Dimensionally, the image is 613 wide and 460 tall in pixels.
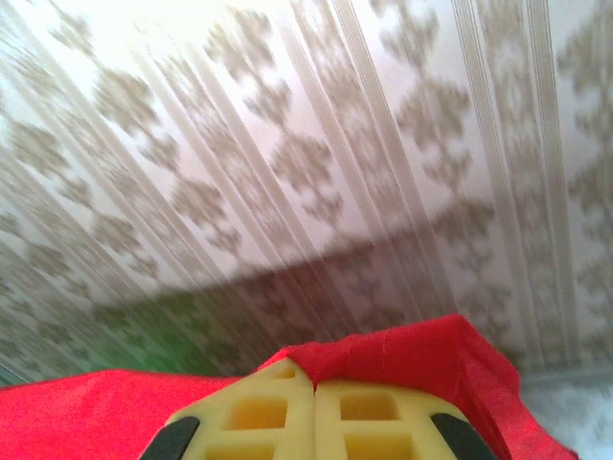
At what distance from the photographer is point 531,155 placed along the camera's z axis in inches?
14.62

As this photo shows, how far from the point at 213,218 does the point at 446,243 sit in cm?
28.7

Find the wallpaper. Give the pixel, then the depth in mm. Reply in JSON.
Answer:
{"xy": [288, 153], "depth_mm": 401}

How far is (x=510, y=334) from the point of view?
0.525 meters

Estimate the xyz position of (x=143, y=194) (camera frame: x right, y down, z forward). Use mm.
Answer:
(-203, -44, 455)

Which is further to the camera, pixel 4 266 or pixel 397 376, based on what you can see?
pixel 4 266

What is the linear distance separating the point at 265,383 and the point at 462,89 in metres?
0.345

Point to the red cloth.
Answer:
(421,356)

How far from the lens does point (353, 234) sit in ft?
1.494

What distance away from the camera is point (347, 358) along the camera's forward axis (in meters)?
0.078

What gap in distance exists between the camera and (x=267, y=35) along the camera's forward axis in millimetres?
333

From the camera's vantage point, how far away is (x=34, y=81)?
1.258 ft

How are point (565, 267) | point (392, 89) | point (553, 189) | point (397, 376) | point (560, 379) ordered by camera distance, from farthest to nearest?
point (560, 379) → point (565, 267) → point (553, 189) → point (392, 89) → point (397, 376)

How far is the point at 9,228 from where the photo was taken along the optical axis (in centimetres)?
51.8

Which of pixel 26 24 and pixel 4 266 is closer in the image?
pixel 26 24

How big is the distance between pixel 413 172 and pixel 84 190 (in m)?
0.396

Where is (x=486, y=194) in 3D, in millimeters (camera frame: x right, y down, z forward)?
(191, -38, 402)

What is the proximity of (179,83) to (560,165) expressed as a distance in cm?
39.0

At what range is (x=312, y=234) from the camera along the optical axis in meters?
0.463
